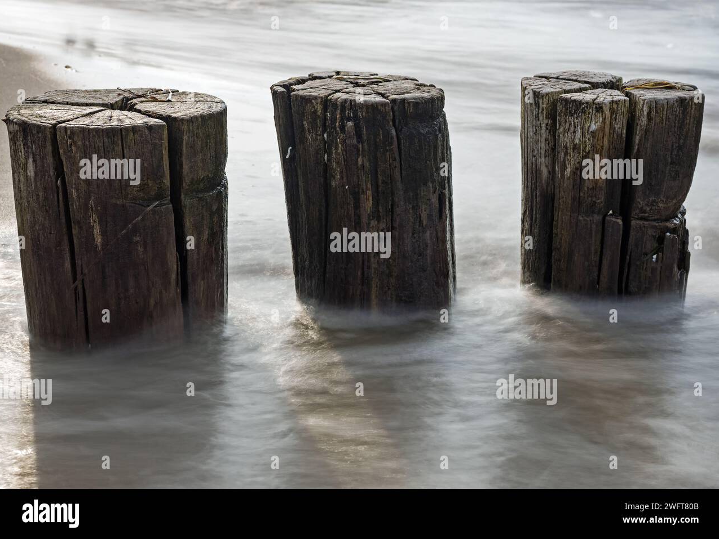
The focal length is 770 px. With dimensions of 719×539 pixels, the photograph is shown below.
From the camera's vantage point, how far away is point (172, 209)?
333 cm

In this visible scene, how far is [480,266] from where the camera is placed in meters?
5.02

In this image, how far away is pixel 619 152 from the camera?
3.75 metres

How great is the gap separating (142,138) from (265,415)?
4.11 ft

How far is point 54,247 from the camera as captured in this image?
10.7 feet

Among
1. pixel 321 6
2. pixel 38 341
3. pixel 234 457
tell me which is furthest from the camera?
pixel 321 6

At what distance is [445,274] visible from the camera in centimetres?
389

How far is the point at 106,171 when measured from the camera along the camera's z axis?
3.13 meters

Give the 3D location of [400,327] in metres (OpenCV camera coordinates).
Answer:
(0.20, 0.29, 3.86)

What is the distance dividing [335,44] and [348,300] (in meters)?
11.5

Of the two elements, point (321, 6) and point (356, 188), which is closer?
point (356, 188)

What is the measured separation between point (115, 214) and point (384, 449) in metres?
1.48

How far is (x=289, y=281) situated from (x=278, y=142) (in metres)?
1.07

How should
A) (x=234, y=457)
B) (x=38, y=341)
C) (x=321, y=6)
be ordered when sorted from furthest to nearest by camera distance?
(x=321, y=6)
(x=38, y=341)
(x=234, y=457)

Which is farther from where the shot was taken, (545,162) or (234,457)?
(545,162)

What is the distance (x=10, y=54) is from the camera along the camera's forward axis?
979 cm

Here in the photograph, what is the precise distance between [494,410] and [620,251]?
1.23 metres

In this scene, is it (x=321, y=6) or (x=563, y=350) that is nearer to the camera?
(x=563, y=350)

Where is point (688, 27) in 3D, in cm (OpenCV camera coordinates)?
(654, -480, 1526)

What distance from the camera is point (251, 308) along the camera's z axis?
13.8 ft

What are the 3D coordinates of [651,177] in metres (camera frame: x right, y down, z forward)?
(1.42, -0.45, 3.75)

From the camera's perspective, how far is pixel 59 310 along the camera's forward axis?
11.2 ft

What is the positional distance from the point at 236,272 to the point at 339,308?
1.14 m
